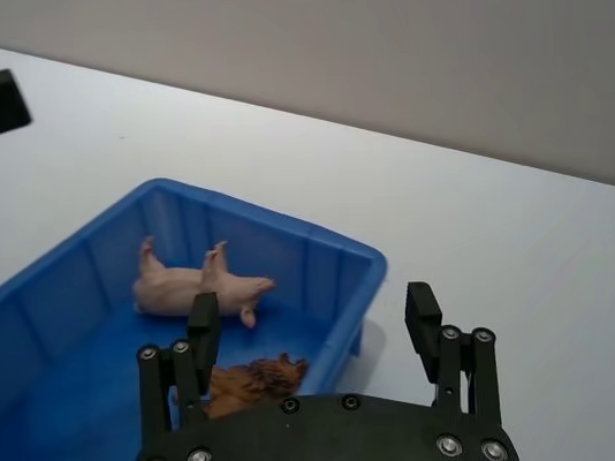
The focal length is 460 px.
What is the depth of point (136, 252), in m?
0.315
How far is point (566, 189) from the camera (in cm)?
42.8
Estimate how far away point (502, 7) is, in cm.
40.8
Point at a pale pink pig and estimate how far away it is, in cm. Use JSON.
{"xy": [165, 291], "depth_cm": 28.8}
